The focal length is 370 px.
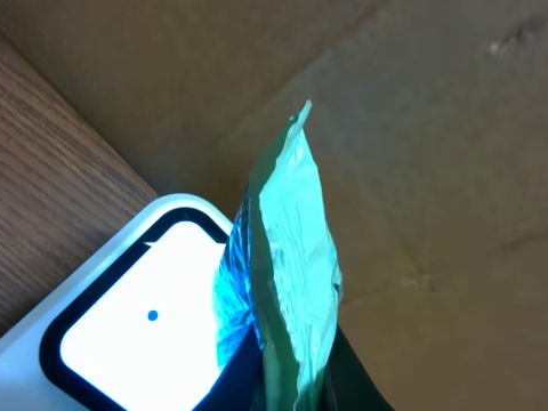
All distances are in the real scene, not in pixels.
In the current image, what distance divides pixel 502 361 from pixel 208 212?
0.716 ft

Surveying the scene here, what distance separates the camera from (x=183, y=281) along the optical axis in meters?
0.164

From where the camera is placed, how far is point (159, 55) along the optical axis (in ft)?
0.706

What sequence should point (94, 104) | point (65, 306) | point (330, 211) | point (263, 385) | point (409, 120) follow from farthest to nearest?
point (94, 104) > point (330, 211) > point (409, 120) > point (65, 306) > point (263, 385)

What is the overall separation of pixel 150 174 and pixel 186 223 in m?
0.114

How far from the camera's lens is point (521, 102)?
153mm

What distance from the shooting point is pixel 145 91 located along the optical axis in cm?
23.3

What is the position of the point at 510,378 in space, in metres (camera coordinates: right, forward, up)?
(0.163, 0.242, -0.119)

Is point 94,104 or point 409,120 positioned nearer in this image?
point 409,120

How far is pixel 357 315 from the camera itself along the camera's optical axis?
0.884 ft

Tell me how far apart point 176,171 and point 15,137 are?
92 millimetres

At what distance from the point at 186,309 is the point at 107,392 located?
40 mm

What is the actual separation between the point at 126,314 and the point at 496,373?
0.245 meters

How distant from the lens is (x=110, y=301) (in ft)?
0.490

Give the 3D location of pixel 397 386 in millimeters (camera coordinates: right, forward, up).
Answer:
(102, 296, -148)

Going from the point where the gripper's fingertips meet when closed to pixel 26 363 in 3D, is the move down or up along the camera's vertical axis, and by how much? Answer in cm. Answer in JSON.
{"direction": "down", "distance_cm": 2.0}

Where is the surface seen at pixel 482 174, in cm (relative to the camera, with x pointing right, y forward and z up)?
(10.4, 17.7, 1.6)

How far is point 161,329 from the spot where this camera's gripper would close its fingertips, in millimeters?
82

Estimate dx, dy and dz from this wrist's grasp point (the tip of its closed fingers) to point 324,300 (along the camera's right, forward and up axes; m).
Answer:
(0.004, -0.014, 0.014)

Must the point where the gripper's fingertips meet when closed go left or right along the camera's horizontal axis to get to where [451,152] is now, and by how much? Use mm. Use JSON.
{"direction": "right", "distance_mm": 81}

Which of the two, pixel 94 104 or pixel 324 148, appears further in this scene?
pixel 94 104

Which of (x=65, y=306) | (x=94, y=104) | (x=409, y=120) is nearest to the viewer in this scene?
(x=65, y=306)

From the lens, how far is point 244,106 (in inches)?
8.24

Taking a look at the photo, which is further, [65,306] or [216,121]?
[216,121]

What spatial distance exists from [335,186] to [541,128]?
105 millimetres

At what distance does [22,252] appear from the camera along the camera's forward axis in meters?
0.202

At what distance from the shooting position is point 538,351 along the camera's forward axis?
221 millimetres
